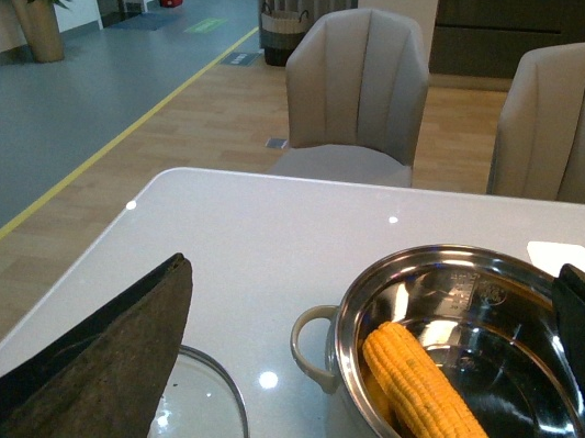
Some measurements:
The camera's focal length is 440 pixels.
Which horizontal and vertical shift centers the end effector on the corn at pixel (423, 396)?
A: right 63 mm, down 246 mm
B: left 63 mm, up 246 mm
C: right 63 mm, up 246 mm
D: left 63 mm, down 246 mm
A
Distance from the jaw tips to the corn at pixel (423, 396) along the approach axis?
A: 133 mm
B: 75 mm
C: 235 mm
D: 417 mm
A
